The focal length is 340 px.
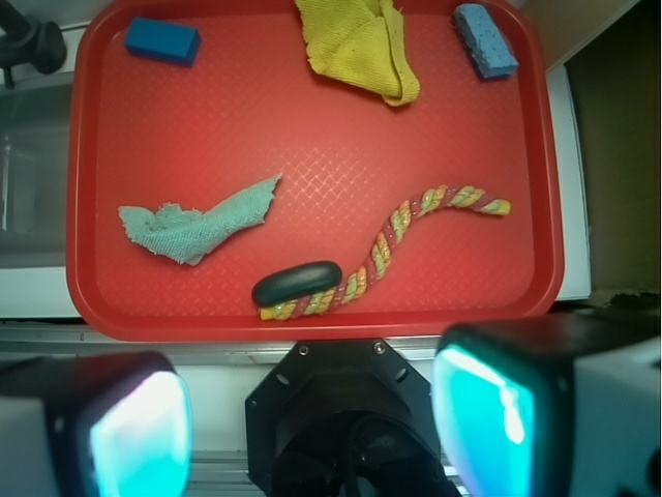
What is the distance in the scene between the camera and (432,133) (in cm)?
28.8

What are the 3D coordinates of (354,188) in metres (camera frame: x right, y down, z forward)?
(0.033, -0.054, 0.284)

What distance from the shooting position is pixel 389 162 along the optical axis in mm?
286

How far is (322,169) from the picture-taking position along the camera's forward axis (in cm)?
28.5

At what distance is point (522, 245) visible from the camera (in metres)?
0.285

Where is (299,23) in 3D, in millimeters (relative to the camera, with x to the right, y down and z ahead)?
(-13, -202, 290)

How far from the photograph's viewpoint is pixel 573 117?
11.60 inches

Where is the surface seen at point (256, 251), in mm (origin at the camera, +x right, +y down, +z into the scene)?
(-48, -2, 280)

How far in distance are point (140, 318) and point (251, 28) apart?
10.40 inches

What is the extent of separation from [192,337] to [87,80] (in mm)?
235

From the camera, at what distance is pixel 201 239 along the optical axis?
0.251 meters

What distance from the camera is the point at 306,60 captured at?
11.35 inches

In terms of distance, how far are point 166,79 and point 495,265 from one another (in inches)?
12.76

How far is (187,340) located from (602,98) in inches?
15.85

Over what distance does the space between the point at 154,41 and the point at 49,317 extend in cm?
25.2

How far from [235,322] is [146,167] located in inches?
5.90

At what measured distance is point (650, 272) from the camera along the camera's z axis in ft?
0.801

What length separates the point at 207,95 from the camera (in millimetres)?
286
